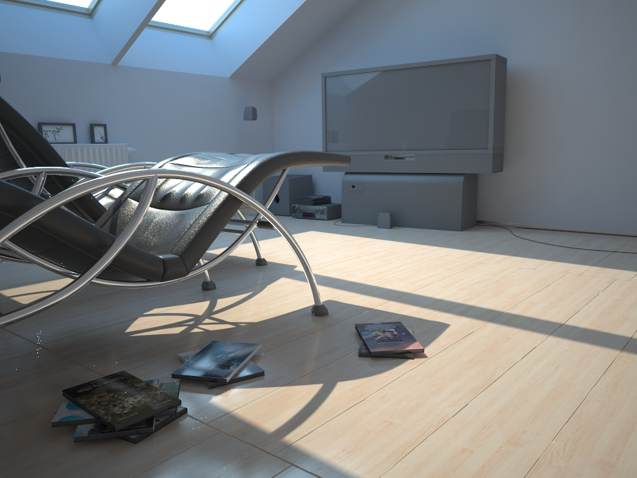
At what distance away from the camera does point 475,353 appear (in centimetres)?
195

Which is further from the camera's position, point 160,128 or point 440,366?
point 160,128

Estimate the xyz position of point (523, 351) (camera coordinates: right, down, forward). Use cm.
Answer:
(72, 40, 195)

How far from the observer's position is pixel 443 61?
465cm

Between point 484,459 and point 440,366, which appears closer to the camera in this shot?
point 484,459

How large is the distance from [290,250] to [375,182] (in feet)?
4.94

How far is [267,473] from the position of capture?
1245 mm

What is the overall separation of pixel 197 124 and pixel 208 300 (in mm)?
3462

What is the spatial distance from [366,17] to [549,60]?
193cm

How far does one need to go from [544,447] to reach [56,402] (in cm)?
135

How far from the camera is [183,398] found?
5.35 feet

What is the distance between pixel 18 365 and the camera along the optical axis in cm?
191

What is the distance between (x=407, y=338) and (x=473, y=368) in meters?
0.29

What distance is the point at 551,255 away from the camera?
143 inches

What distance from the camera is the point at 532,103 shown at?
15.3 feet

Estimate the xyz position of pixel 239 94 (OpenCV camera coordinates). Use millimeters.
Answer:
(-881, -1606, 6127)

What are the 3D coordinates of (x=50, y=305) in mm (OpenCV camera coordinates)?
(-730, 181, 1503)

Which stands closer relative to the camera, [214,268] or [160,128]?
[214,268]

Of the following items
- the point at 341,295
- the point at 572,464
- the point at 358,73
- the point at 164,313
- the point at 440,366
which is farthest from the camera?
the point at 358,73

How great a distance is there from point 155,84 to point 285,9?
145 cm

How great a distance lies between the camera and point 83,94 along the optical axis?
4.77 metres

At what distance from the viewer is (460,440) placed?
1.37 m

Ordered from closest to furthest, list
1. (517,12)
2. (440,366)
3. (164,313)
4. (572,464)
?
(572,464) → (440,366) → (164,313) → (517,12)
